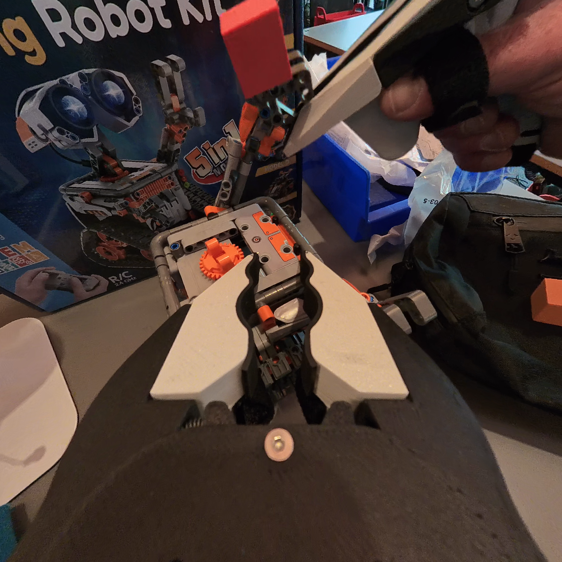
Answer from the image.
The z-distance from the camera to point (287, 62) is 11 cm.
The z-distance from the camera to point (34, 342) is 25 cm.
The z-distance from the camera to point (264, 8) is 10 cm.
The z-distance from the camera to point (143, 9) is 14 cm.
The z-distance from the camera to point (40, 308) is 25 cm.
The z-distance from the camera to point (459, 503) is 4 cm.
